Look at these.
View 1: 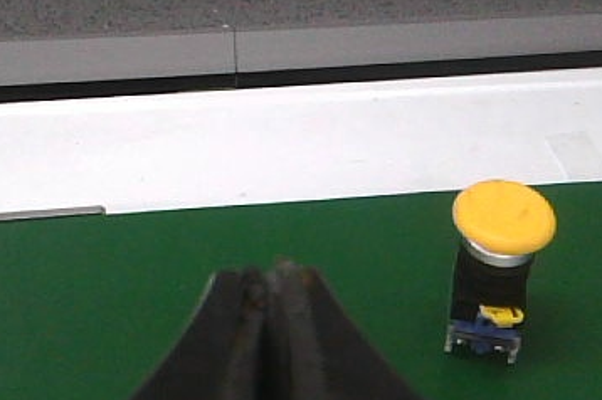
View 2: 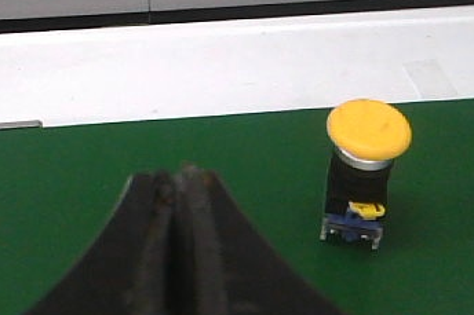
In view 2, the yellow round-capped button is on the right.
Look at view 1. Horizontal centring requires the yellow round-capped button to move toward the left.
